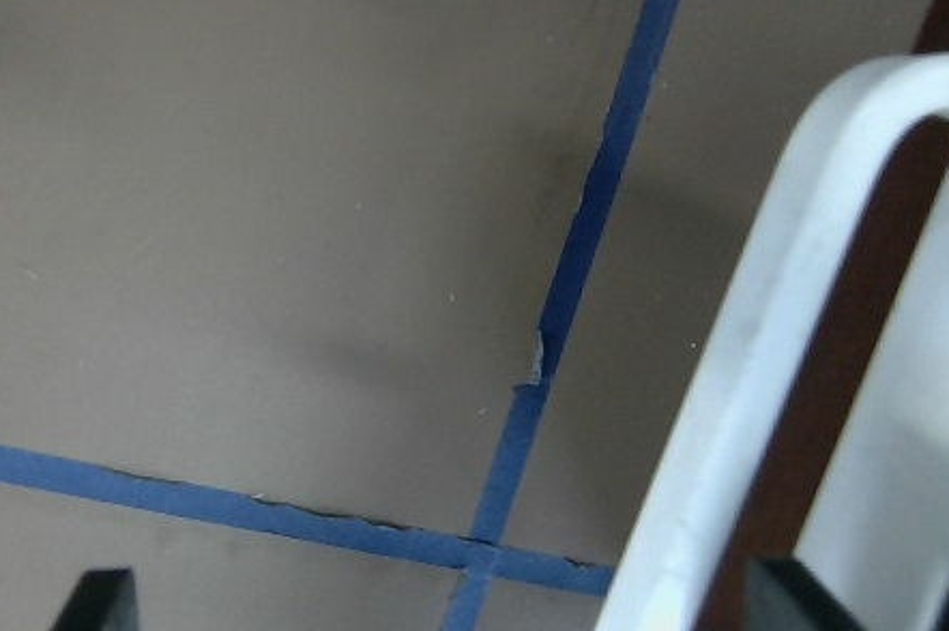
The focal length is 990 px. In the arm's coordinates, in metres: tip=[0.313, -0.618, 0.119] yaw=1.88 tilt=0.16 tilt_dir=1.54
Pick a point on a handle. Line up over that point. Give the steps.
Handle: at (741, 415)
Where the gripper would land: (338, 368)
Gap right in the picture ≈ 0.037 m
Gap up in the picture ≈ 0.036 m (as if seen from straight overhead; perspective puts the point's pixel below the landing spot)
Picture right, in the arm's axes = (cos(yaw), sin(yaw)) = (cos(1.88), sin(1.88)) = (-0.304, 0.953)
Picture up, in the arm's axes = (-sin(yaw), cos(yaw)) = (-0.953, -0.304)
Move = gap right × picture right + gap up × picture up = 0.037 × (-0.304, 0.953) + 0.036 × (-0.953, -0.304) = (-0.046, 0.024) m
New position = tip + move = (0.313, -0.618) + (-0.046, 0.024) = (0.267, -0.594) m
Distance to move = √((-0.046)² + 0.024²) = 0.052 m
Lined up already (within 0.02 m)? 0.052 ≥ 0.02, so no
